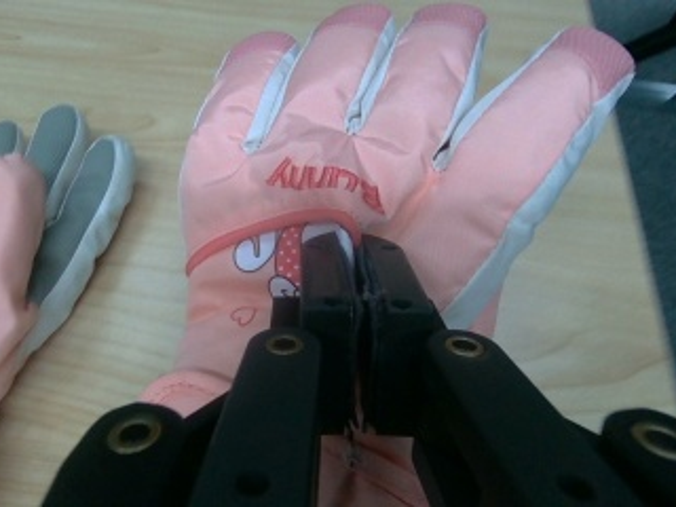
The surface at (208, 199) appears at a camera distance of 14.2 cm.
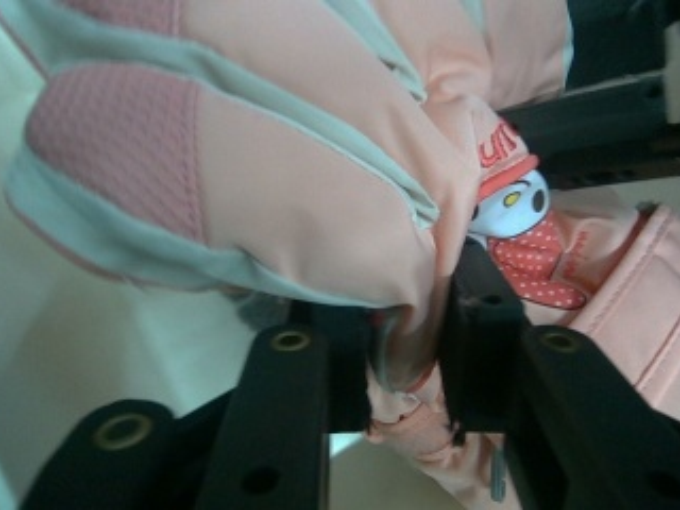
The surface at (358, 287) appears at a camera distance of 7.2 cm.
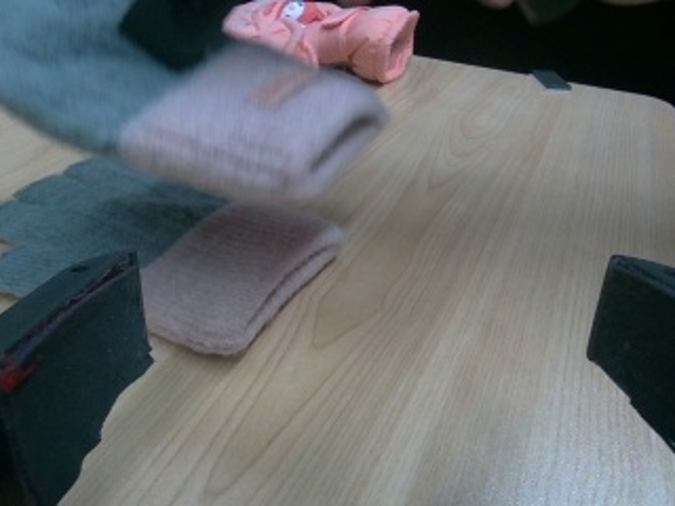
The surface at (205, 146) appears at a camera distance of 12.9 cm.
